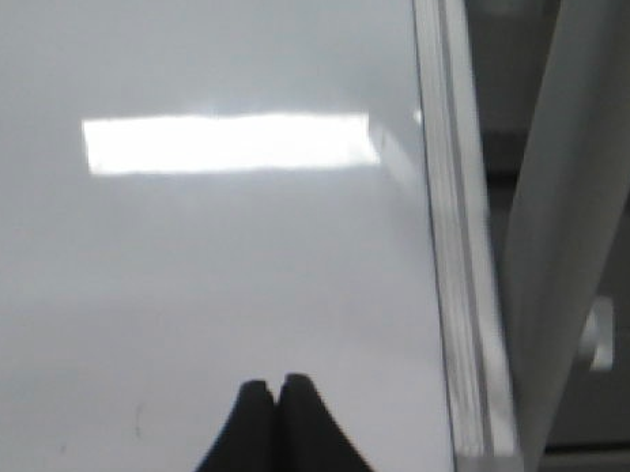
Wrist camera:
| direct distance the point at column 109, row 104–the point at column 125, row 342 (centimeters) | 9 |
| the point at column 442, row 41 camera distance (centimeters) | 27 |
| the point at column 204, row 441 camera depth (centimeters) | 21 |
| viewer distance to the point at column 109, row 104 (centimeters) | 24 |
